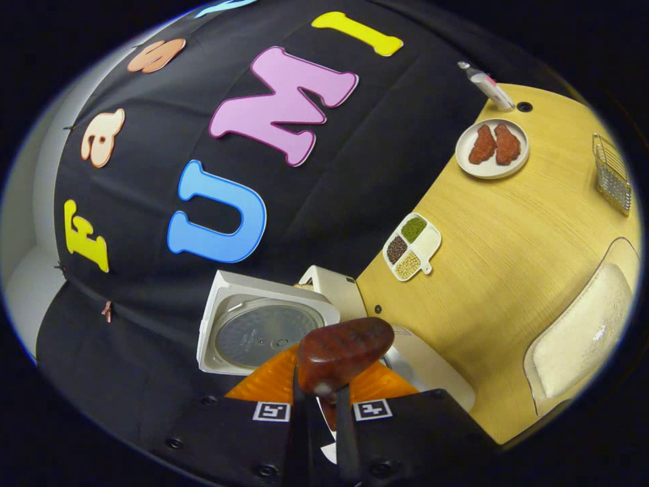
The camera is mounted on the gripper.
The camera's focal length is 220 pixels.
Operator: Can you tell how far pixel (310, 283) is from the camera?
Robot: about 65.8 cm
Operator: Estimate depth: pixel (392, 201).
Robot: about 65.1 cm
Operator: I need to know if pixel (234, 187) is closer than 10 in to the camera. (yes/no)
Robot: no
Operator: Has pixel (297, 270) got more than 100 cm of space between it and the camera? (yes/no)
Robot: no
